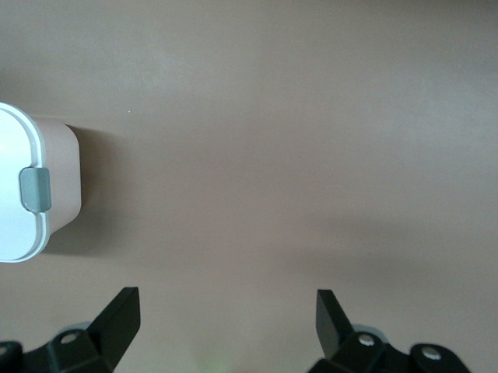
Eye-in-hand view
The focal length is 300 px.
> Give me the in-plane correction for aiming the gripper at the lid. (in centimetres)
left by 30.2 cm; up by 4.5 cm
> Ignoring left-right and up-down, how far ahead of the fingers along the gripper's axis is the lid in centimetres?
26.3 cm
